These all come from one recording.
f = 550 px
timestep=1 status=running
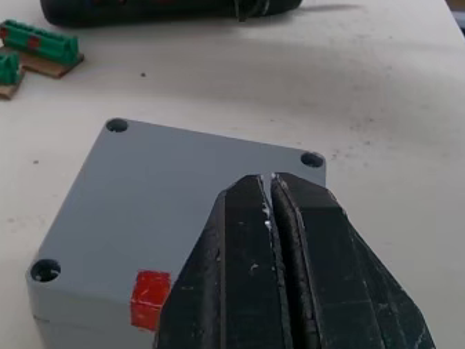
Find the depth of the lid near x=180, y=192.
167 millimetres.

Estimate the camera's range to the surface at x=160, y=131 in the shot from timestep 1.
188 millimetres.

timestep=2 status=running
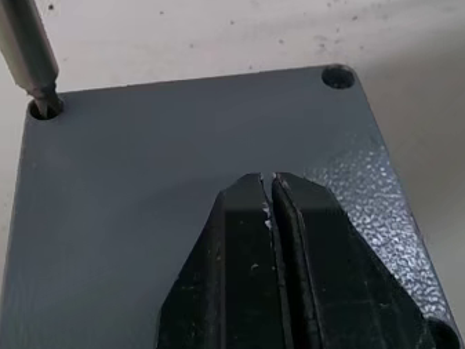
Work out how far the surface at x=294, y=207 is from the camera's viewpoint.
85 millimetres.

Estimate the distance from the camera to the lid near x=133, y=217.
106 millimetres.

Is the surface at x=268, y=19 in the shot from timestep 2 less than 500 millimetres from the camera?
Yep.

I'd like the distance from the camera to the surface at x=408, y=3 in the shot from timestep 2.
233 millimetres.

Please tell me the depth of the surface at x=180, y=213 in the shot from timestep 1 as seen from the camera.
160 millimetres.

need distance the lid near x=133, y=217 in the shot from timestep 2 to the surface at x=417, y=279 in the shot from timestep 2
53 millimetres.

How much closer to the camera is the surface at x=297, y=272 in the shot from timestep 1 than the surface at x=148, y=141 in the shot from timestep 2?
48 millimetres.

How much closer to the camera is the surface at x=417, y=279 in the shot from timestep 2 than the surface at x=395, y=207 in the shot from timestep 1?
160 millimetres.

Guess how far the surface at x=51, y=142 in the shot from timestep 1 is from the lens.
262 millimetres.

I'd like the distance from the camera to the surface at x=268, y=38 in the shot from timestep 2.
220 millimetres.

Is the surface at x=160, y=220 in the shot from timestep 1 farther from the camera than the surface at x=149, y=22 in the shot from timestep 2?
Nope.

